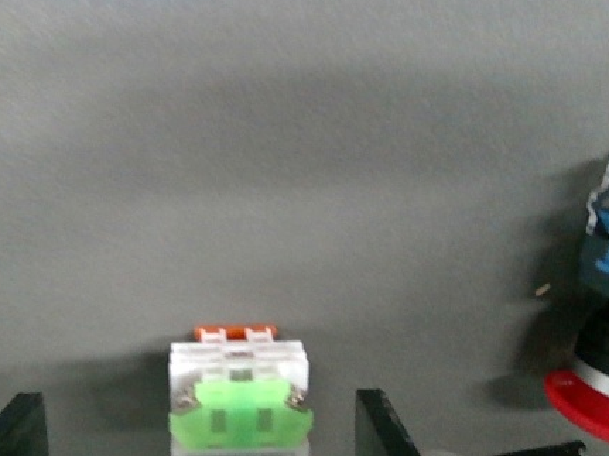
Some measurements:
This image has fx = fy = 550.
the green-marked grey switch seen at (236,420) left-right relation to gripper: right
